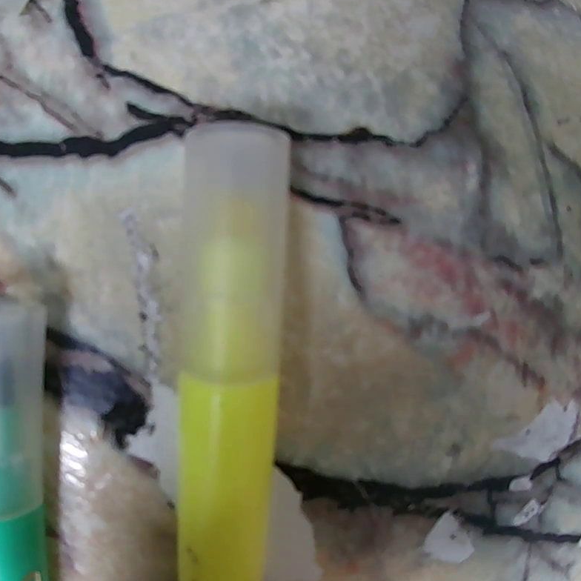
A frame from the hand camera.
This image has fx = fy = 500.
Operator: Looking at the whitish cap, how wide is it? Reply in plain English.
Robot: The estimated width of the whitish cap is 1.5 centimetres.
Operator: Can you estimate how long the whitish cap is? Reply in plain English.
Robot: The length of the whitish cap is about 3.8 centimetres.
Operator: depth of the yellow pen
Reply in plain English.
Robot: The distance between the lens and the yellow pen is 7.3 centimetres.
